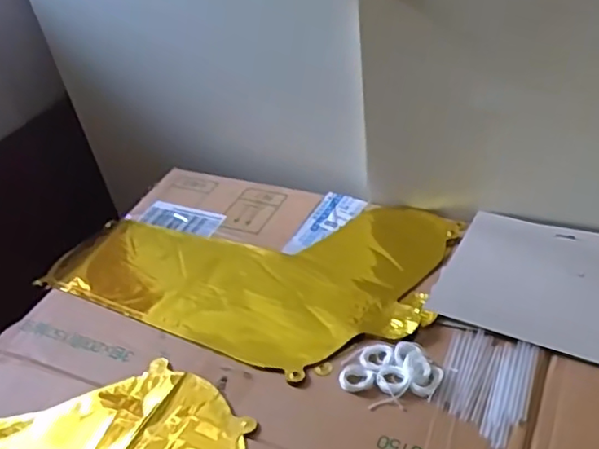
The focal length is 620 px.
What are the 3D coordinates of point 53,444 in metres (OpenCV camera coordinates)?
(-0.201, 0.182, 0.493)

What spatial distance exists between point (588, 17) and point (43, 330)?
0.617 meters

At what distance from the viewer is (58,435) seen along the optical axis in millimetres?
496

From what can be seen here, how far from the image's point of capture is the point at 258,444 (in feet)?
1.534

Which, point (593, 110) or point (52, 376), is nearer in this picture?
point (52, 376)

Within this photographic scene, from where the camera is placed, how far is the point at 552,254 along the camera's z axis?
60.1 cm

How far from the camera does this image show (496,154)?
687 mm

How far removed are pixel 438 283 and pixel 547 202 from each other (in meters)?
0.189

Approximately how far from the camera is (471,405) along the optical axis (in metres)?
0.473

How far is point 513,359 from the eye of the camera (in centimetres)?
50.4

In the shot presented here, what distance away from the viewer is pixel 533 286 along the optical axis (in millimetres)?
566

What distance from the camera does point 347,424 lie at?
47.6cm

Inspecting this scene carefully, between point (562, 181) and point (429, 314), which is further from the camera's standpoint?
point (562, 181)

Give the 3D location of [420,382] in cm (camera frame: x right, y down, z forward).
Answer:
(9.9, 13.1, 48.9)

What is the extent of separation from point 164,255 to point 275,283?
5.71 inches

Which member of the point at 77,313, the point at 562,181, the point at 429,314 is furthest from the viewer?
the point at 562,181

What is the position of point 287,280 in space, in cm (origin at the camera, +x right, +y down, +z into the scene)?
(-1.1, 6.0, 61.7)

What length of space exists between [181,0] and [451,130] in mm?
681

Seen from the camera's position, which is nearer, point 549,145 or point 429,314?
point 429,314

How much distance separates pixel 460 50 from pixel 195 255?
0.344 m

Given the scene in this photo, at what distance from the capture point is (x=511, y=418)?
18.07 inches

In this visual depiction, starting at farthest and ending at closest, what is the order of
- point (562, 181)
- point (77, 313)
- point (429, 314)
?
point (562, 181) > point (77, 313) > point (429, 314)

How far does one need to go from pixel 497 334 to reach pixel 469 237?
0.440 feet
